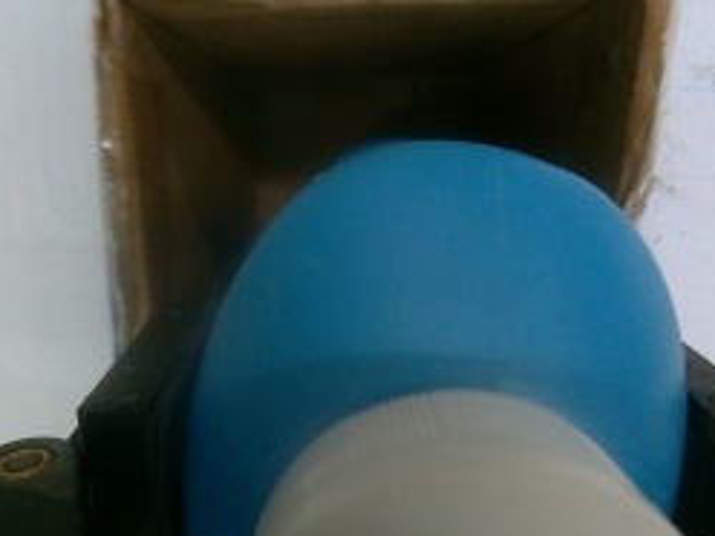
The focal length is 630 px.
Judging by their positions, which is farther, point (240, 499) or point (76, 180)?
point (76, 180)

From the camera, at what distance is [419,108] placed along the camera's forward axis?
271mm

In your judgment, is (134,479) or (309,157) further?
(309,157)

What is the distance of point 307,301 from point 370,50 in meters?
0.13

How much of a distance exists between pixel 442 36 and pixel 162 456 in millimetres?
123

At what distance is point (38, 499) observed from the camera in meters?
0.06

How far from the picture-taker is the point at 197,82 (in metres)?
0.17

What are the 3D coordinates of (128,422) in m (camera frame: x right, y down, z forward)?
(-0.026, 0.018, 0.069)

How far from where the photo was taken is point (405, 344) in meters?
0.07

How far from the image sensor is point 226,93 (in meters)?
0.21

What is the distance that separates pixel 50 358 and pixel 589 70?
0.28 metres

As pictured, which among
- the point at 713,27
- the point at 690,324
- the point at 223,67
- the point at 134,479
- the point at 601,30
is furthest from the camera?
the point at 690,324

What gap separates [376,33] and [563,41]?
45 millimetres

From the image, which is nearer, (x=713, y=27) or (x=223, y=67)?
(x=223, y=67)

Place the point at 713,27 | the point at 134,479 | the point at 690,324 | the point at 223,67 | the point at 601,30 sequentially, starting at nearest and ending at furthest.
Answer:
the point at 134,479 → the point at 601,30 → the point at 223,67 → the point at 713,27 → the point at 690,324

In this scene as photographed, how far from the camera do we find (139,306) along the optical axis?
10.8 cm

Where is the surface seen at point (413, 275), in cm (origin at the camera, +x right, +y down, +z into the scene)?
(0.6, 0.1, 7.1)

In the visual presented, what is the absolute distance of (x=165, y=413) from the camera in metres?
0.07

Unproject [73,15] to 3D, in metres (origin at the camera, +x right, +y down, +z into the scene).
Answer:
(-0.125, -0.111, 0.274)

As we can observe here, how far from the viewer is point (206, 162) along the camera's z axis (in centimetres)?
17.9

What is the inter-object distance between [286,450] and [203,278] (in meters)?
0.11

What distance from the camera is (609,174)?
125 millimetres

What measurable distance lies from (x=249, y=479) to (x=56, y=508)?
21mm
